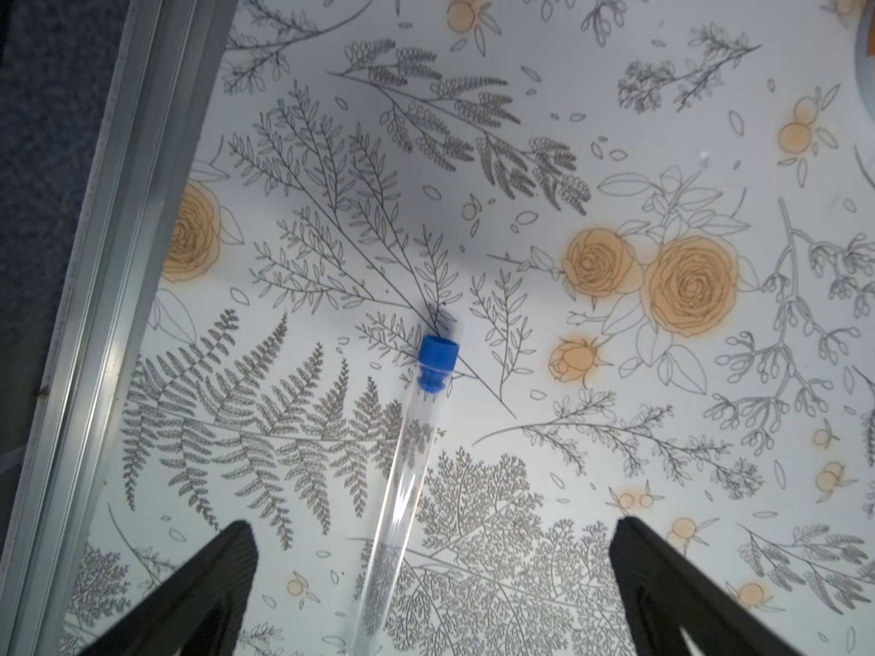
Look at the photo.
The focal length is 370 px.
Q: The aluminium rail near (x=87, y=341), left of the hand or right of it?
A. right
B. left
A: B
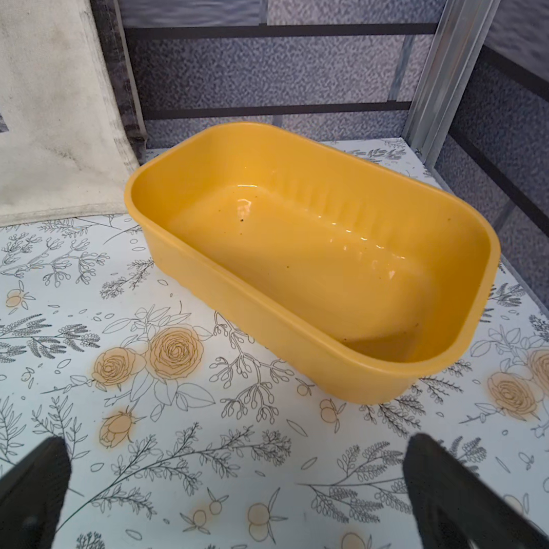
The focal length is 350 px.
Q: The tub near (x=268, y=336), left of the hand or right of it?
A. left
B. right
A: B
